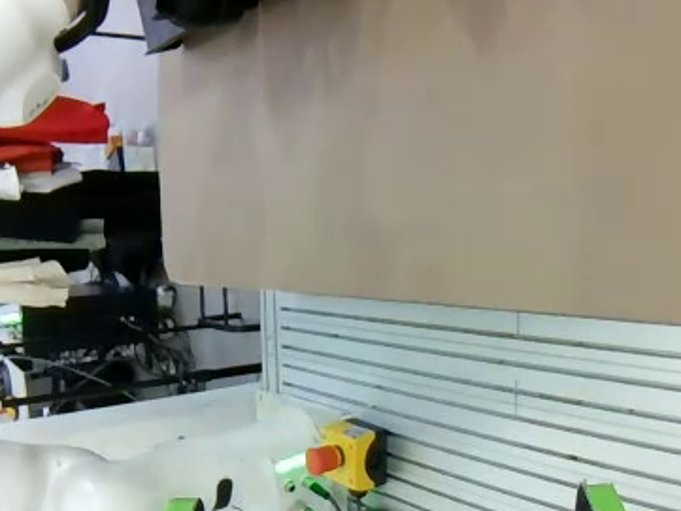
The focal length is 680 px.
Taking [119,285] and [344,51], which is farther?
[119,285]

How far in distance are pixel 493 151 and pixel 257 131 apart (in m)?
0.38

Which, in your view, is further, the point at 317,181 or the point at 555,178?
the point at 317,181

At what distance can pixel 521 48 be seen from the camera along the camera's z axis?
1.744 ft

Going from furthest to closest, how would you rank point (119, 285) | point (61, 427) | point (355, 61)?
point (119, 285), point (61, 427), point (355, 61)

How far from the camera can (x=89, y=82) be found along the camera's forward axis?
412.6cm

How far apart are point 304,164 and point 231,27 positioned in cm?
26.6

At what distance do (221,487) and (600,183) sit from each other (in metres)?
0.66

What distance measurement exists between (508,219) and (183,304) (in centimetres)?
268.2

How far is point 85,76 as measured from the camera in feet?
13.73

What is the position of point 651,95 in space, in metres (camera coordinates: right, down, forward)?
(0.218, -0.117, 0.444)

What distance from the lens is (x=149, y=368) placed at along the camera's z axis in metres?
3.41

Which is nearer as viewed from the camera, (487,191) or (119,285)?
(487,191)

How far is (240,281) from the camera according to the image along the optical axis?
0.89 meters

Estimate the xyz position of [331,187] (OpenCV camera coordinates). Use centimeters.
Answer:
(-1.0, -7.3, 73.7)

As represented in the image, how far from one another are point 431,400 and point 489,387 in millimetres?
100

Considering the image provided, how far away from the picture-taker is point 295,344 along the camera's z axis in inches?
41.48

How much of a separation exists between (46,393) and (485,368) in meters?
2.92

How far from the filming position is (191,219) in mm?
1011

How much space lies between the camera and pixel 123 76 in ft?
12.21

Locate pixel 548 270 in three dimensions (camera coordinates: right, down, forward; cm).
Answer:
(16.3, 1.1, 52.4)

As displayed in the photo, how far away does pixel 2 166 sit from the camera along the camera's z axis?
184.2 centimetres

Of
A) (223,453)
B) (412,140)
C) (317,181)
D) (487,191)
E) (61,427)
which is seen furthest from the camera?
(61,427)
